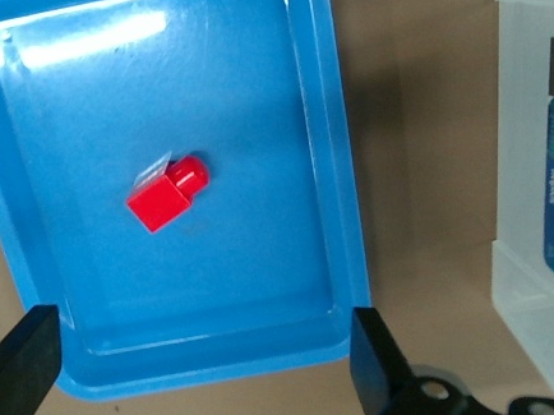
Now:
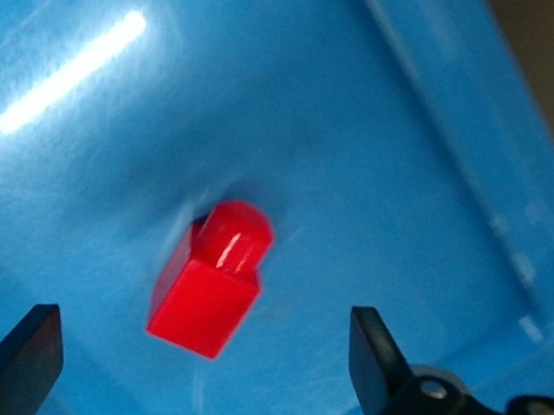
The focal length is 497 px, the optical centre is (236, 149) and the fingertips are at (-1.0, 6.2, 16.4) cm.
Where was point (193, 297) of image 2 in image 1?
[157, 194]
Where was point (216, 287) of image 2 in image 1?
[170, 193]
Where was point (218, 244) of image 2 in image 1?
[179, 174]
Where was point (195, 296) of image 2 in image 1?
[158, 194]
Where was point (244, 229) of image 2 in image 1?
[195, 171]
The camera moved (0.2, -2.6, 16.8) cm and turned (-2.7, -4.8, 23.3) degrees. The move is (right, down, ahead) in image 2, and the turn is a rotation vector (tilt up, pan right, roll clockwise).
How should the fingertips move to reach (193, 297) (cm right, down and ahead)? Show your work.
Match in image 1: (157, 194)
Lens distortion: small
Without the rotation = (157, 194) rotated by (2.7, 4.8, -23.3) degrees = (218, 190)
Parallax in y = 190 - 297 = -107 px
Pixels from centre = 190 - 149 = 41 px
Depth = (focal length · move down - pixels from centre · move ahead) / parallax = (497 · (-2.6) - 41 · 16.8) / (-107) = (-1292.2 - 688.8) / (-107) = -1981 / (-107) = 18.5 cm
Right of the camera = (x - centre x) · depth / focal length = (193 - 236) · 18.5 / 497 = -1.6 cm
Down from the camera = (y - centre y) · depth / focal length = (297 - 149) · 18.5 / 497 = 5.5 cm
From the fingertips = (right, down, depth) - fingertips = (-1.6, 5.5, 18.5) - (-1.0, 6.2, 16.4) = (-0.6, -0.7, 2.1) cm
Between the fingers? no
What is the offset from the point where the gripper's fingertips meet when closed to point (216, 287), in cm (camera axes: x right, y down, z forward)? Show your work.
Match in image 1: (170, 193)
Lens distortion: small
Without the rotation = (170, 193) rotated by (2.7, 4.8, -23.3) degrees = (229, 184)
Parallax in y = 184 - 287 = -103 px
Pixels from centre = 184 - 149 = 35 px
Depth = (focal length · move down - pixels from centre · move ahead) / parallax = (497 · (-2.6) - 35 · 16.8) / (-103) = (-1292.2 - 588) / (-103) = -1880.2 / (-103) = 18.3 cm
Right of the camera = (x - centre x) · depth / focal length = (216 - 236) · 18.3 / 497 = -0.7 cm
Down from the camera = (y - centre y) · depth / focal length = (287 - 149) · 18.3 / 497 = 5.1 cm
From the fingertips = (right, down, depth) - fingertips = (-0.7, 5.1, 18.3) - (-1.0, 6.2, 16.4) = (0.3, -1.1, 1.9) cm
Between the fingers? no
